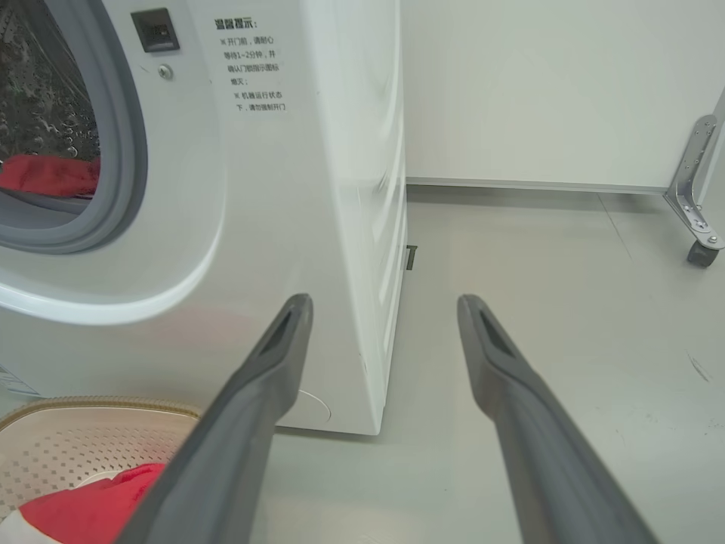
Q1. Please tell me the depth of the point at (519,387) as seen from the camera. Answer in millimeters. Answer in JSON.
A1. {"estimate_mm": 71}

Q2. What's the distance to the point at (498,114) from the camera position? Answer in millimeters. Answer in JSON.
A2. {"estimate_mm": 703}

Q3. Please give distance of the point at (510,254) from the point at (353,214). Answer in millimeters. Answer in JSON.
A3. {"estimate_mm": 536}

